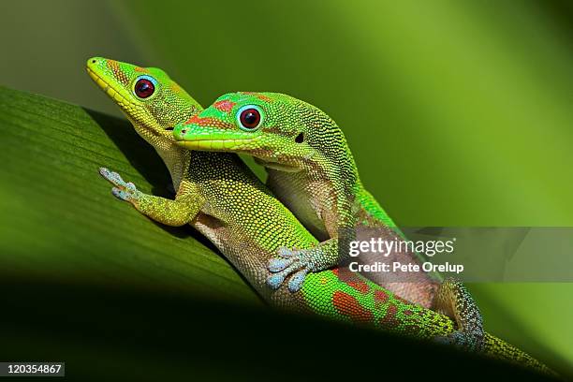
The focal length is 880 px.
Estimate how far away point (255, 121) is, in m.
0.091
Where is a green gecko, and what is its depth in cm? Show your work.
Position in the image: (256, 218)
Edges: (87, 68), (544, 368)
Size in the image = sqrt((544 - 87)^2 + (368 - 68)^2) = 547 px
Real size ≈ 5.9 cm
Depth = focal length * real size / size in the image = 880 * 5.9 / 547 = 9.5 cm
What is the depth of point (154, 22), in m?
0.086
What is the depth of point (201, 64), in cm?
8.7
